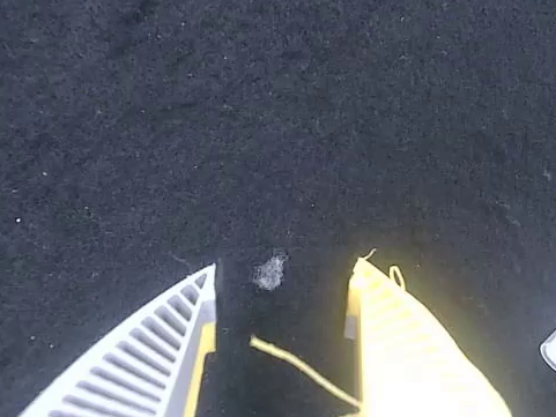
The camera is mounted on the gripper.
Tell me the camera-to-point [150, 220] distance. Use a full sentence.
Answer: From the viewpoint of this photo, point [150, 220] is 159 mm away.
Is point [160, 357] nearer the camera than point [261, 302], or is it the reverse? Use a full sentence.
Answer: Between point [160, 357] and point [261, 302], the one more in the foreground is point [160, 357].
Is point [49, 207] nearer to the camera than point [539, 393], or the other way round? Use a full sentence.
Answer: Between point [539, 393] and point [49, 207], the one closer to the camera is point [49, 207].
